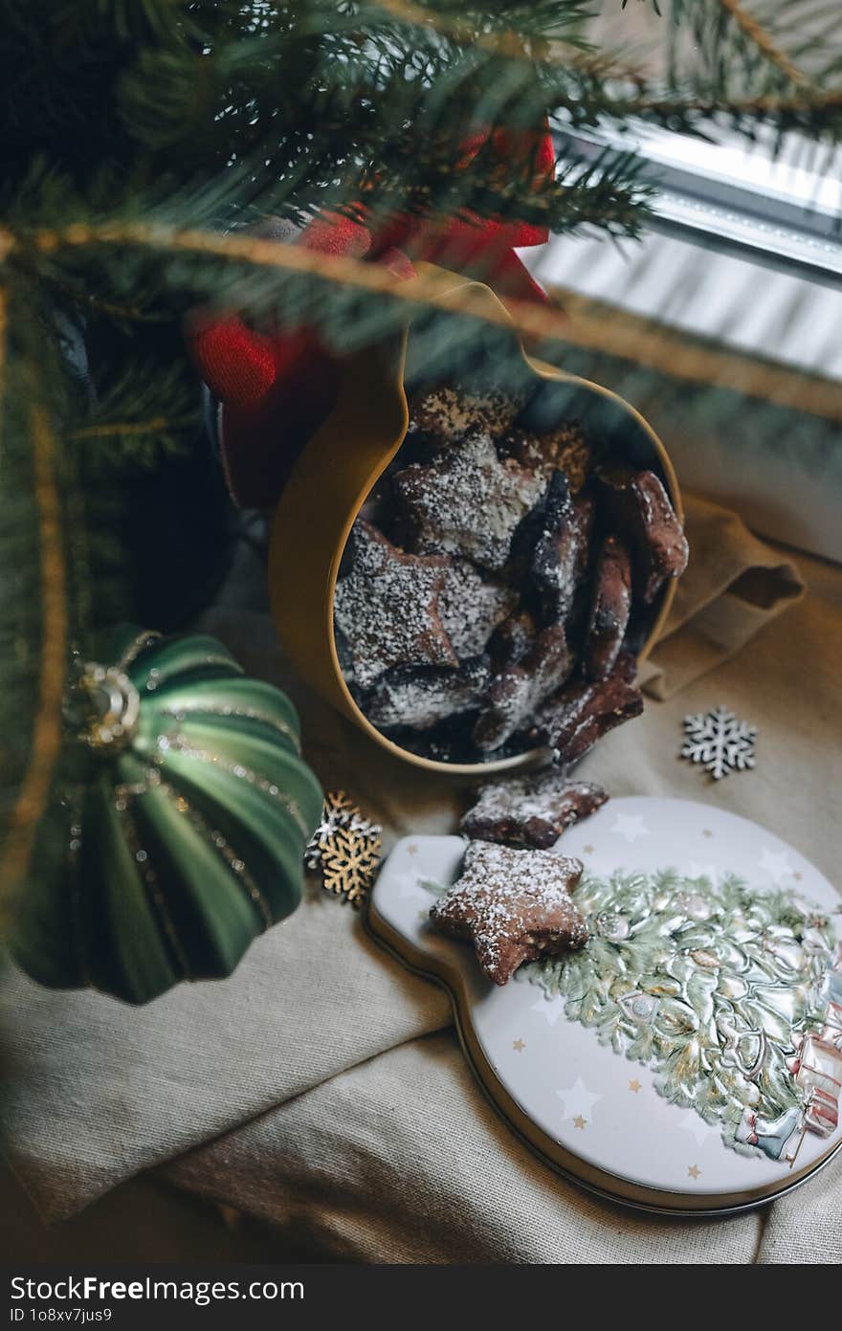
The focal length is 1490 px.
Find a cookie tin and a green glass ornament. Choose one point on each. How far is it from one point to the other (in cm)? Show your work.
Cookie tin: pixel (353, 480), depth ≈ 46.7 cm
Green glass ornament: pixel (166, 821), depth ≈ 36.0 cm
Offset in the image plane ≈ 10.4 cm
Depth offset = 46.7 - 36.0 = 10.7 cm
Straight-line distance = √(offset in the image plane² + depth offset²) = √(10.4² + 10.7²) = 14.9 cm
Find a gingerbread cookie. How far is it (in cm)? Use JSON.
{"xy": [390, 607], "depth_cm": 48.8}
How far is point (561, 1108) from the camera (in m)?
0.471
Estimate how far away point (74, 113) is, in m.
0.368
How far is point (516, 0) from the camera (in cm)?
32.1
